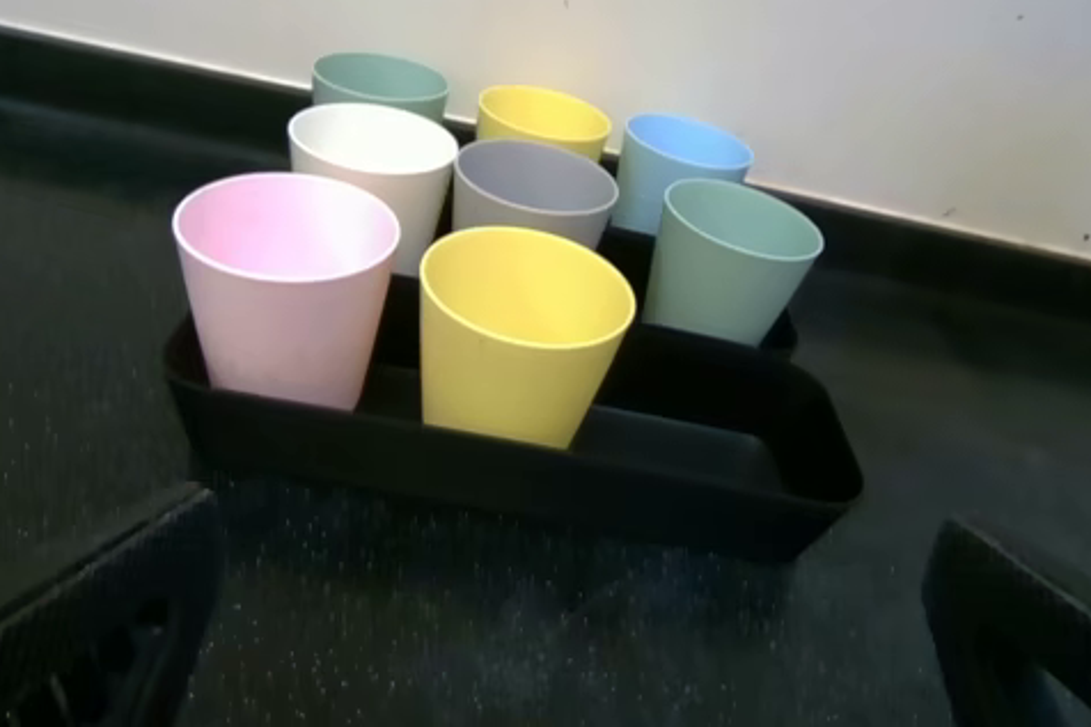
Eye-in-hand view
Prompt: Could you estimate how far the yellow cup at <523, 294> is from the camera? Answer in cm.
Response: 29.2 centimeters

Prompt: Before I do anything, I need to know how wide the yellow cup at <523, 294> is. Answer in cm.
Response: 6.5 centimeters

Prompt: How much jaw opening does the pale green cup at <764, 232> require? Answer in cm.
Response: 6.5 centimeters

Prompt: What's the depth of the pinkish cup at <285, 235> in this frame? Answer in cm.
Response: 28.1 centimeters

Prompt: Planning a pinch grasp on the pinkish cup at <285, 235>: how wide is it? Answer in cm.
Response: 6.6 centimeters

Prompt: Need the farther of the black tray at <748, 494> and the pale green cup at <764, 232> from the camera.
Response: the pale green cup

